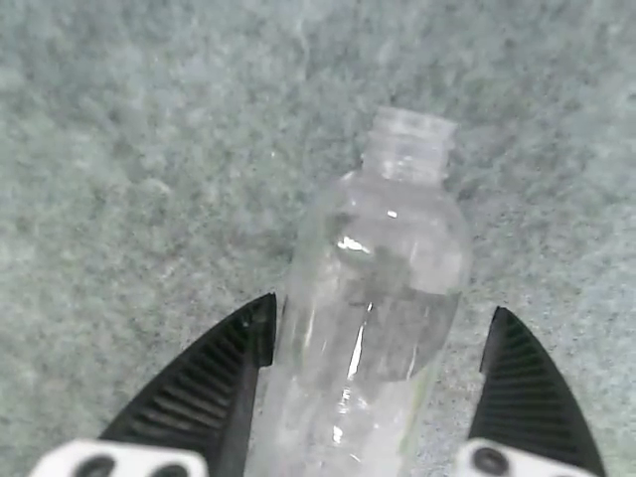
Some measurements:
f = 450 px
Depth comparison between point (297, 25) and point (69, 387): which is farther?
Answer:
Point (69, 387).
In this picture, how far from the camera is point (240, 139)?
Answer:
About 12.0 cm.
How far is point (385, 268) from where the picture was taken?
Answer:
About 12.3 cm.
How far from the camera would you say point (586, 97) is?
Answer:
About 12.7 cm.
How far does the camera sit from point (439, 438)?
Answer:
About 15.6 cm.
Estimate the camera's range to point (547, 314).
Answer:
About 14.6 cm.
